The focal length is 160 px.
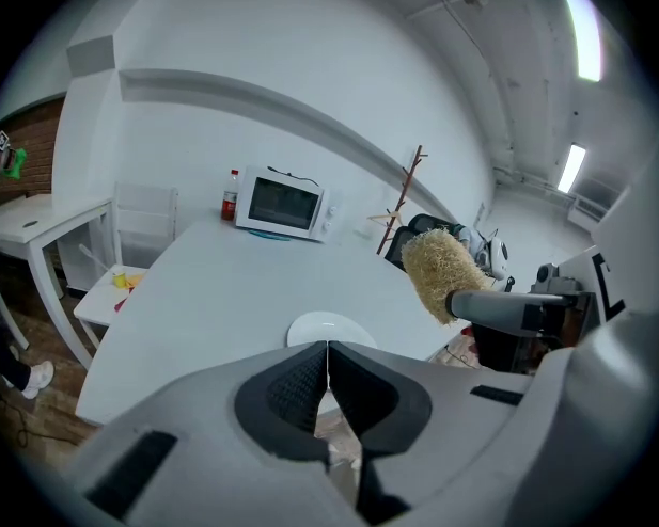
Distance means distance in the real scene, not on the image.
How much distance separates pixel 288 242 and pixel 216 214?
420mm

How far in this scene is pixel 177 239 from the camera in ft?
1.155

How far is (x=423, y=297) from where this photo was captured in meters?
0.142

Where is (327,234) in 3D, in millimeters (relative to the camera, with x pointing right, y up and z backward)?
(-10, 143, -770)

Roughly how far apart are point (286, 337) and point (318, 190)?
0.601 m

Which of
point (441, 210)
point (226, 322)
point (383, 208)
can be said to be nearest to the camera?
point (226, 322)

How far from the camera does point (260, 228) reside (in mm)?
617

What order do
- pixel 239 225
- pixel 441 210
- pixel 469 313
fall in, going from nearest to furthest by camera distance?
1. pixel 469 313
2. pixel 239 225
3. pixel 441 210

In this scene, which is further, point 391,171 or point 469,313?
point 391,171

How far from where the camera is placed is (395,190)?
4.647 ft

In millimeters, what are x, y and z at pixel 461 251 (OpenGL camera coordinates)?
(126, 12, -129)

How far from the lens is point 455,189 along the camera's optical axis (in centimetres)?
170.3

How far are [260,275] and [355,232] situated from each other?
1.177m

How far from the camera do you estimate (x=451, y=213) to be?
73.90 inches

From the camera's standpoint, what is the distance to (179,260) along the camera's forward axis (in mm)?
281

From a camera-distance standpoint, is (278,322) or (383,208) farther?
(383,208)

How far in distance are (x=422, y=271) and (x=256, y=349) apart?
0.218 meters

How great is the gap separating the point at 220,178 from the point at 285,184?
1.857 feet

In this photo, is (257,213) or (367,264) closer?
(257,213)

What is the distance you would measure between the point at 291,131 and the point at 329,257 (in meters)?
0.897

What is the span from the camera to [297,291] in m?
0.345

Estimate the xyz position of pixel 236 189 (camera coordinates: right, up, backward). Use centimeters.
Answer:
(-40.6, 32.7, -61.2)

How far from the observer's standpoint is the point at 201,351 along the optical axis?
150mm
